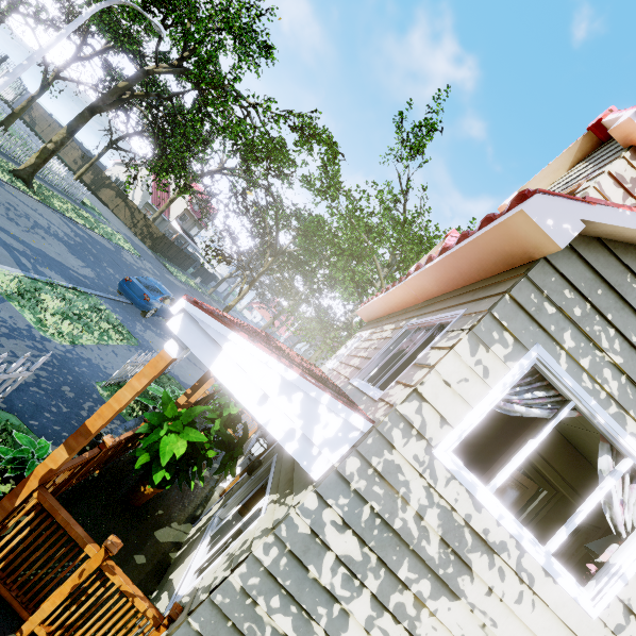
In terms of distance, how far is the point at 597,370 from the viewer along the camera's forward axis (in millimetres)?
3191

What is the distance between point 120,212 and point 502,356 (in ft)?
135

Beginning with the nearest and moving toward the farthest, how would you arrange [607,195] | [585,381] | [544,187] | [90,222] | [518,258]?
[585,381] → [518,258] → [607,195] → [544,187] → [90,222]

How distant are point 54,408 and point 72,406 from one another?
0.44 m

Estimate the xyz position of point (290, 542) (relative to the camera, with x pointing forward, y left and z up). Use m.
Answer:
(2.90, 0.24, -1.94)

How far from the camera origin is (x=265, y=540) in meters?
2.89

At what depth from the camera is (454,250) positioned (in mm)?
4247

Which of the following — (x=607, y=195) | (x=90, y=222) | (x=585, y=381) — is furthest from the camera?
(x=90, y=222)

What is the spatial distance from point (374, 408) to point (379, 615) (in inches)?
67.8

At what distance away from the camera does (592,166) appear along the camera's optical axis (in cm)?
448

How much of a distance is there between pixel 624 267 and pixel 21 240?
49.2 ft

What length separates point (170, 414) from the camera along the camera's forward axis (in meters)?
4.68

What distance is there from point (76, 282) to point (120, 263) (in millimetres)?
8661

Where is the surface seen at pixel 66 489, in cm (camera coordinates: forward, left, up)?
(422, 321, -219)

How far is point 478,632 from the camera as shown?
2.93m

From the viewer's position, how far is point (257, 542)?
2.91 m

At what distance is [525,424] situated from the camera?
624 centimetres

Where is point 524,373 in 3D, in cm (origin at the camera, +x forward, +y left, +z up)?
(318, -190, -52)

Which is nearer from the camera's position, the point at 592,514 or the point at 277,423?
the point at 277,423

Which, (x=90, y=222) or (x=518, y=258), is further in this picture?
(x=90, y=222)

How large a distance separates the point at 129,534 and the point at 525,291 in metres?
5.79

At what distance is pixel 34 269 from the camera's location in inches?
401

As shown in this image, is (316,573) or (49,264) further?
(49,264)
